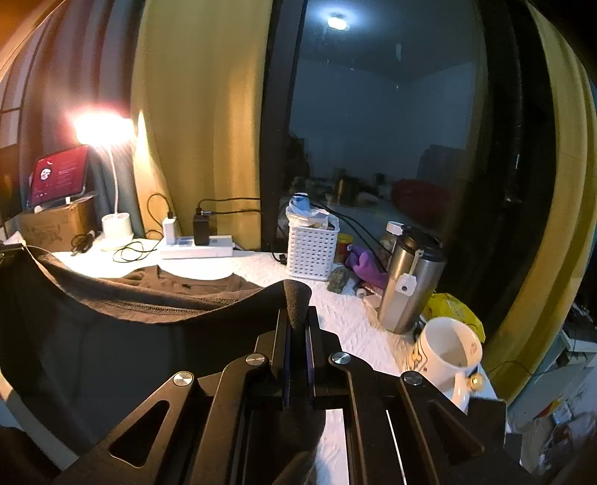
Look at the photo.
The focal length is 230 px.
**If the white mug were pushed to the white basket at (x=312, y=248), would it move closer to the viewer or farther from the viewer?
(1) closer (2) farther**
2

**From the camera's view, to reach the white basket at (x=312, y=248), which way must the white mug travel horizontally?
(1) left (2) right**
1

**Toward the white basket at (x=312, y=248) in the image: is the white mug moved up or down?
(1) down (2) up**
2

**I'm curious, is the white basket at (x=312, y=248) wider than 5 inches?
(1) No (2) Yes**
1

